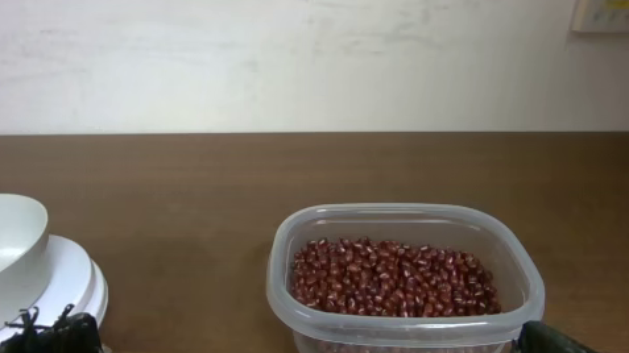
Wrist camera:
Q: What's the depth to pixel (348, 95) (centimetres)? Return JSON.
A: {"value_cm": 59.8}
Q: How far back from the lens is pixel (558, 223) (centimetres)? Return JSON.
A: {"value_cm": 42.4}
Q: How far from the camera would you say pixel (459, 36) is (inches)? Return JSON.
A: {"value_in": 21.8}
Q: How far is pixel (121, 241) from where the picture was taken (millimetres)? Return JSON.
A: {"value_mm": 404}
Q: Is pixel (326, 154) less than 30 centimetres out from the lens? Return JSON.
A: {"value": false}
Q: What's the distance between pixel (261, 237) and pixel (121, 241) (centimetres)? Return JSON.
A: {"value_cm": 13.3}
